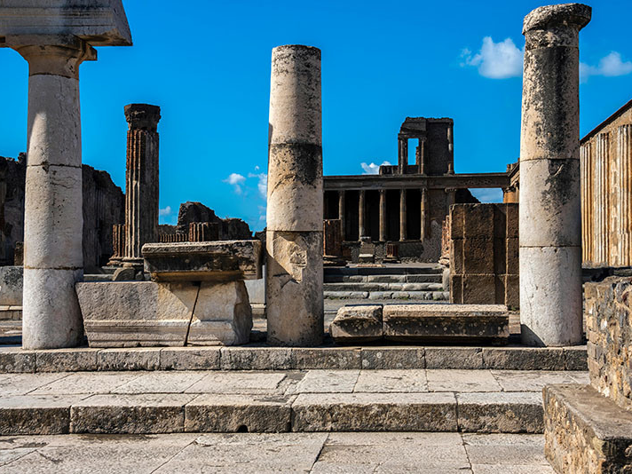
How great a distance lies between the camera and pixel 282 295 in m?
7.85

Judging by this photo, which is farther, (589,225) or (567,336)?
(589,225)

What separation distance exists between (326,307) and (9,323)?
6034mm

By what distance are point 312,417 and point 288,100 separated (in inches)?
149

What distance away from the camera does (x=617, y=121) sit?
20.3m

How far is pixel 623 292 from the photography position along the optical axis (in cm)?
408

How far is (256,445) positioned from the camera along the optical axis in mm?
5335

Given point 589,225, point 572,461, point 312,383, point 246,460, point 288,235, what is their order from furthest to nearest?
point 589,225
point 288,235
point 312,383
point 246,460
point 572,461

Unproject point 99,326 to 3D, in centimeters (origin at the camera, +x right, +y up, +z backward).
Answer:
(-251, -104, -795)

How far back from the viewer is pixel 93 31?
8.09 m

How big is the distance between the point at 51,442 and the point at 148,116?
1522 centimetres

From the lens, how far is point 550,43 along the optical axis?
7.46 meters

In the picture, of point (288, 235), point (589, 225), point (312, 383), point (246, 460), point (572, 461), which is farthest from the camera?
point (589, 225)

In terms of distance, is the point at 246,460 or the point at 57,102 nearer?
the point at 246,460

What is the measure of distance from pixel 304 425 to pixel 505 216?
6.87m

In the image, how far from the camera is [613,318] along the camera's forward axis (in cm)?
424

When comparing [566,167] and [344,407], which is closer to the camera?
[344,407]

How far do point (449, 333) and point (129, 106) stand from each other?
48.6 ft

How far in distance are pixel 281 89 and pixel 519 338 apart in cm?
399

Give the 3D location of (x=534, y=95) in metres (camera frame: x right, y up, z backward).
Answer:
(2.40, 1.55, -7.53)

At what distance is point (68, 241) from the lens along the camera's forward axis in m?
8.13

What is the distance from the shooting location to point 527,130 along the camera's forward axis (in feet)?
25.0

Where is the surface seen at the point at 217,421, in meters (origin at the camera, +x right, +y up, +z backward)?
(-0.83, -1.55, -5.76)
